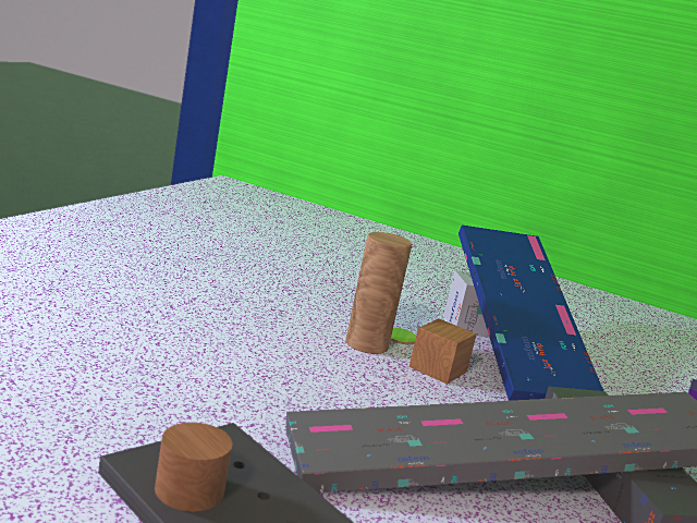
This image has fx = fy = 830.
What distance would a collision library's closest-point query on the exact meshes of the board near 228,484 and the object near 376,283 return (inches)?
6 inches.
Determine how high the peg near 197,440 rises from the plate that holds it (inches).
1 inch.
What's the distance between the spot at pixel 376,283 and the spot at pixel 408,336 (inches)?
3 inches.
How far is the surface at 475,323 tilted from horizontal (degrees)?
90 degrees.
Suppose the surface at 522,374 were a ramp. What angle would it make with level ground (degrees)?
21 degrees.
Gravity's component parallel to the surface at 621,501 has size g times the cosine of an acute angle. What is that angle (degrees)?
0 degrees.
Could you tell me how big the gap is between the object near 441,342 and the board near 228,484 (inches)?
6 inches.
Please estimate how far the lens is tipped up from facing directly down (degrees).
73 degrees.
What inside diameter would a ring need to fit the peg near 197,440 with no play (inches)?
1 inch.
